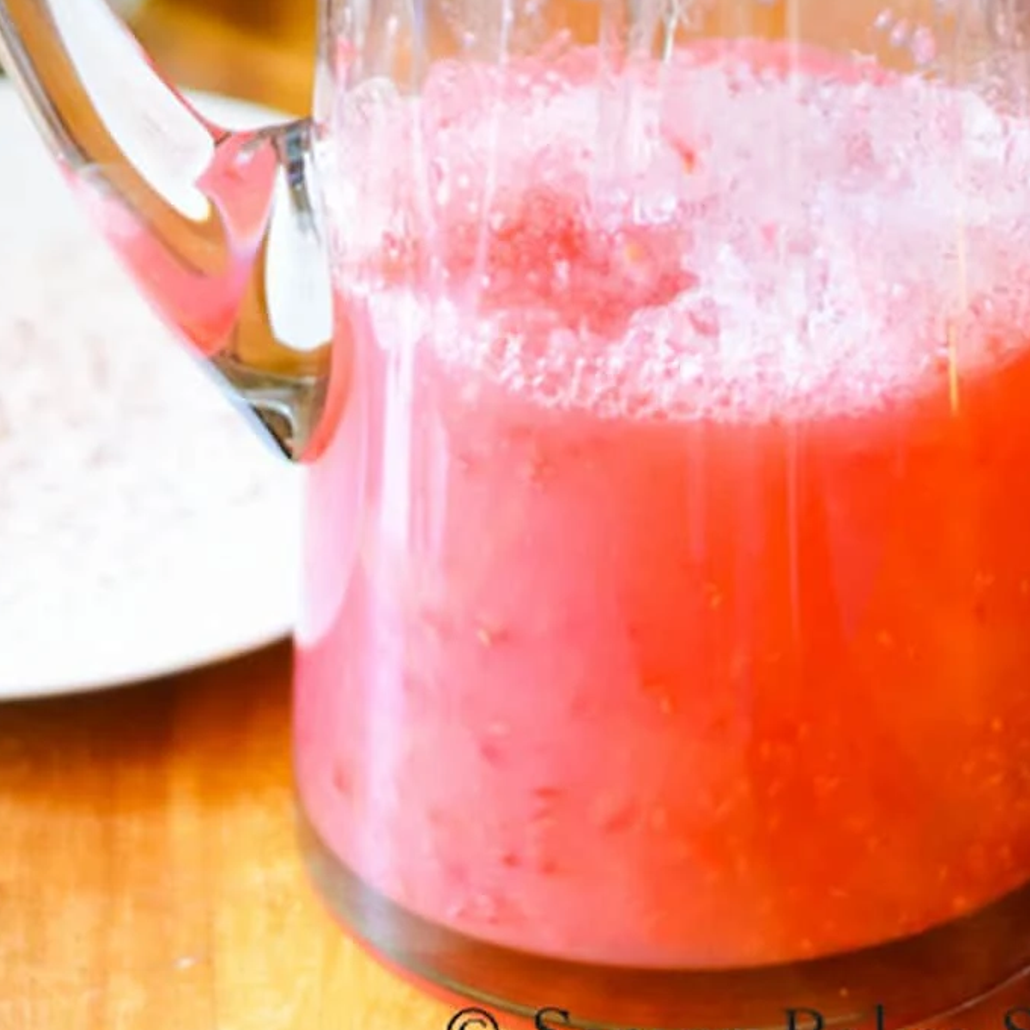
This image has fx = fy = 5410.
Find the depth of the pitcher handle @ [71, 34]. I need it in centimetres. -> 76.1 centimetres
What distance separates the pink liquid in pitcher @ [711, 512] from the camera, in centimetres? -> 72.2 centimetres
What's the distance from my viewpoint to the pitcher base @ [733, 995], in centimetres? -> 74.4 centimetres
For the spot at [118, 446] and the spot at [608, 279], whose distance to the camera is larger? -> the spot at [118, 446]
